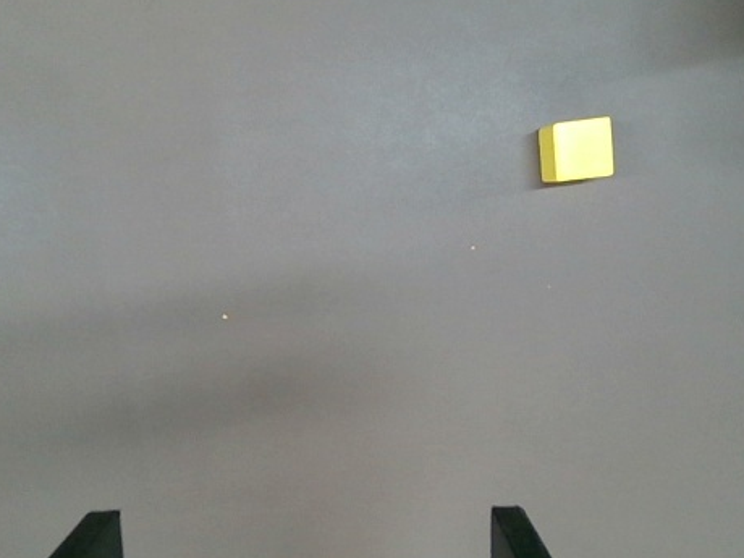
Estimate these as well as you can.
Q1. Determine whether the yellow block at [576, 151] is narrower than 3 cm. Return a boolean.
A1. false

